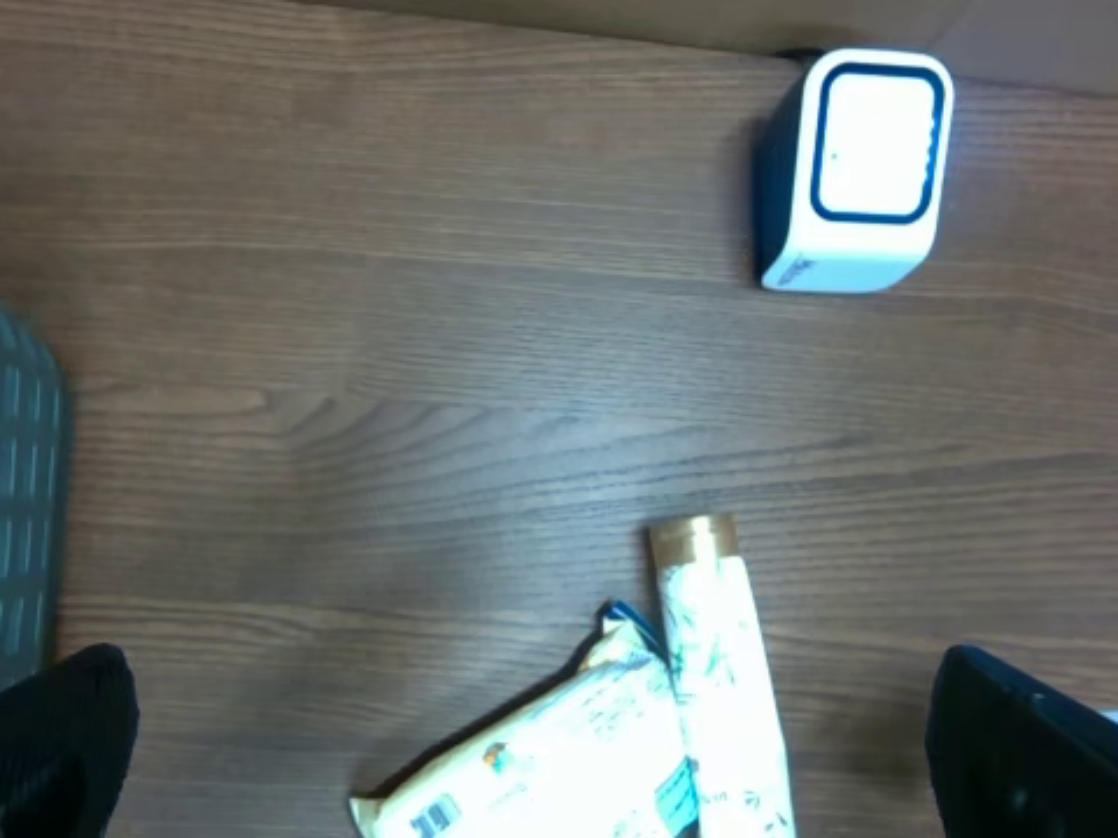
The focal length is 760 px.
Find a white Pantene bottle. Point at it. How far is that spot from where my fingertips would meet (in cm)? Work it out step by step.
Where the fingertips would meet: at (511, 688), depth ≈ 9.5 cm
White Pantene bottle: at (713, 636), depth ≈ 40.6 cm
Ahead = object depth − fingertip depth = 40.6 − 9.5 = 31.1 cm
Right of the fingertips ≈ 10.5 cm
Down from the fingertips ≈ 8.2 cm
Straight-line distance = √(ahead² + right² + down²) = √(31.1² + 10.5² + 8.2²) = 33.8 cm
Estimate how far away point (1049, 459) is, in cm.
49.1
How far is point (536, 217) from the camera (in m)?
0.478
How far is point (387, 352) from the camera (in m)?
0.457
